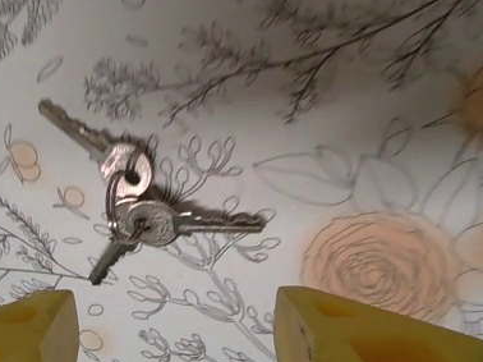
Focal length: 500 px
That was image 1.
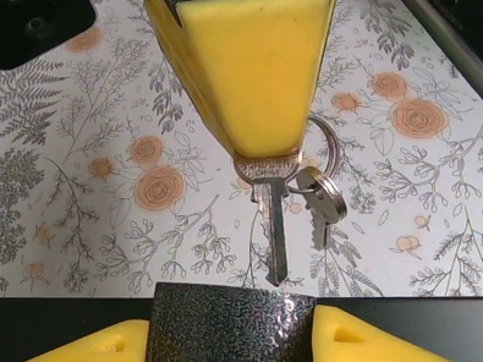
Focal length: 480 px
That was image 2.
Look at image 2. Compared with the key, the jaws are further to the left in the image.
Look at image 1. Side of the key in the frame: left.
